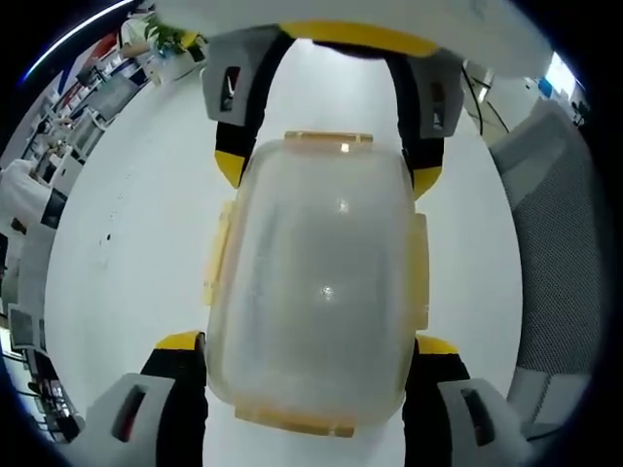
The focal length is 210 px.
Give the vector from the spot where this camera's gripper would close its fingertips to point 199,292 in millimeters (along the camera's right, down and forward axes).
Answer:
(-103, -1, 51)

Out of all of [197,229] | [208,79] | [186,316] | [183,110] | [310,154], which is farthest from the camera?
[183,110]

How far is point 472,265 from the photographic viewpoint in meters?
0.156

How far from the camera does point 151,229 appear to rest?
21.0cm

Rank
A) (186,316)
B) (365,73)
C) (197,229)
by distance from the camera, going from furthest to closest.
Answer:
(365,73) → (197,229) → (186,316)

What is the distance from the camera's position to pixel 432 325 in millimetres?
144

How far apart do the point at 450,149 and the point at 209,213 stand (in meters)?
0.307

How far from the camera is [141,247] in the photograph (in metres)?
0.202

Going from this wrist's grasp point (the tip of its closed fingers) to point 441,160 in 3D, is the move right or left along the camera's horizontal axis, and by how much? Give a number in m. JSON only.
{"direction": "right", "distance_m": 0.080}

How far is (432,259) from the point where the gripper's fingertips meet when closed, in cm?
12.7

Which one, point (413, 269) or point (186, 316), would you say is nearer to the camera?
point (413, 269)

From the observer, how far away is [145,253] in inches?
7.82

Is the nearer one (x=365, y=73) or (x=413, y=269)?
(x=413, y=269)

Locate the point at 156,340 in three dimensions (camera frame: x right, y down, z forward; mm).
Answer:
(-168, 109, 162)

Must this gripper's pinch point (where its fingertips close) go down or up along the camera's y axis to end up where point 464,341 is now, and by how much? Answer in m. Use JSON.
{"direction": "down", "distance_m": 0.042}

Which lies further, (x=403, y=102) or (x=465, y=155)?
(x=465, y=155)

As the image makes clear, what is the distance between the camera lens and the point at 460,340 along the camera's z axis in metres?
0.134

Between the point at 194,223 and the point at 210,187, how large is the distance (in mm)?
47

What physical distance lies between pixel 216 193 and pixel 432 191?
0.236 meters

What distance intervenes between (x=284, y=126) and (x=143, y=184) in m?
0.240

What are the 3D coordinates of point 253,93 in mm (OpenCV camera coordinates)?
(-25, -67, 75)

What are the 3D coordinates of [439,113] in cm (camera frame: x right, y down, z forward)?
(6.2, -6.1, 6.9)

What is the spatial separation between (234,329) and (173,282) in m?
0.128

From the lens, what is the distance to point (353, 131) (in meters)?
0.222

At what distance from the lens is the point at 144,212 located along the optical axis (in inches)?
8.72

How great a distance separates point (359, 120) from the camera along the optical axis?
229 mm

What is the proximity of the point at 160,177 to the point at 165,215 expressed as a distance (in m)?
0.081
